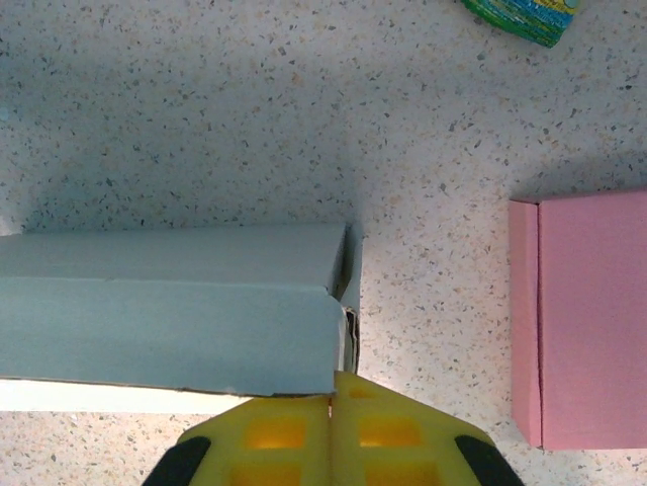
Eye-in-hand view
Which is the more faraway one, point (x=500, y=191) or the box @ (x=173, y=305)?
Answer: point (x=500, y=191)
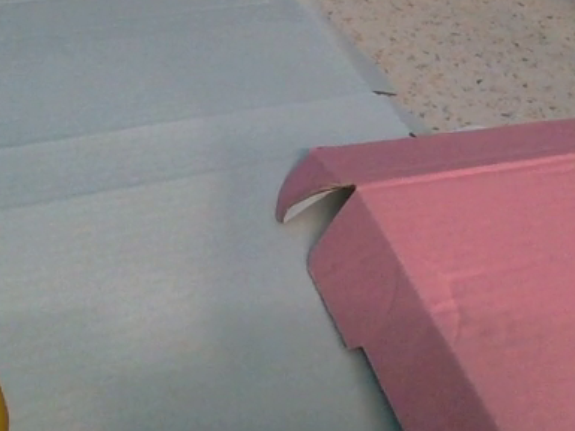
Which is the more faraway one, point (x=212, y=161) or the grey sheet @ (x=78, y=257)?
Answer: point (x=212, y=161)
